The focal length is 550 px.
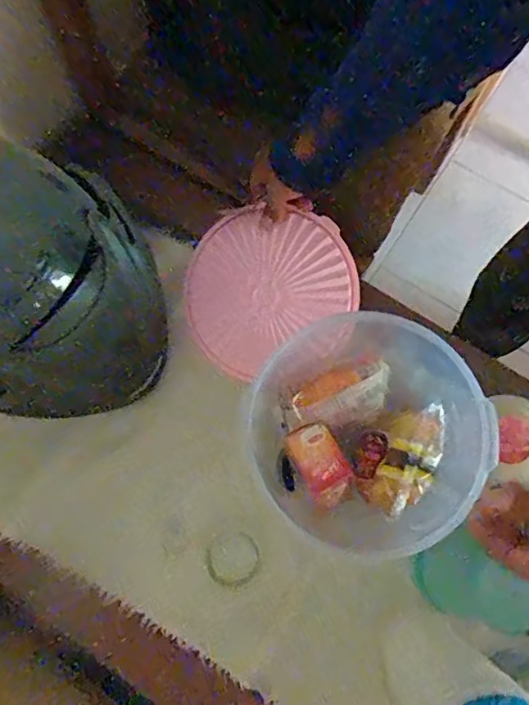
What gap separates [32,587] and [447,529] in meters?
0.455

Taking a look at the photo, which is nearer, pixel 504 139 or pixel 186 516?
pixel 186 516

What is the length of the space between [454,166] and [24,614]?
1.131 m

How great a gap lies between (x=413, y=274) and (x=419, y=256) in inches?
1.67

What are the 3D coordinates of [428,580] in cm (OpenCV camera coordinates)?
(17.9, 24.9, 59.8)

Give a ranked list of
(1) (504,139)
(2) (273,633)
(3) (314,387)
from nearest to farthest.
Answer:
(3) (314,387) → (2) (273,633) → (1) (504,139)

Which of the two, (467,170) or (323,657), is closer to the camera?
(323,657)

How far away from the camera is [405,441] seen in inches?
20.22

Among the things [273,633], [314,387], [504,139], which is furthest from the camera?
[504,139]

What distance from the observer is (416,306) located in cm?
122.8

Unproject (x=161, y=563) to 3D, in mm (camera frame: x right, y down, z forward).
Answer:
(-118, 241, 625)

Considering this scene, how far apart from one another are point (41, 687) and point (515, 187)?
3.964ft

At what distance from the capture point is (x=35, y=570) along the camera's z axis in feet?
1.948

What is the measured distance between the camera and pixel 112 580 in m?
0.607

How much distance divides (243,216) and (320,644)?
483mm

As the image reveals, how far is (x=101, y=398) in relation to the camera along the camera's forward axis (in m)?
0.624

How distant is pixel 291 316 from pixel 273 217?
0.364 feet

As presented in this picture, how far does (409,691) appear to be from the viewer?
0.572 meters

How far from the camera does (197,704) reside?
0.565 metres

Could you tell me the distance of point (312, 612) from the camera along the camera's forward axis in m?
0.617

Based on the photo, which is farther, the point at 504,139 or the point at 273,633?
the point at 504,139

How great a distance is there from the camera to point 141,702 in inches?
22.08

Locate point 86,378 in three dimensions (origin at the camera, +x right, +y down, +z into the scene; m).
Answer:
(-0.201, 0.029, 0.616)
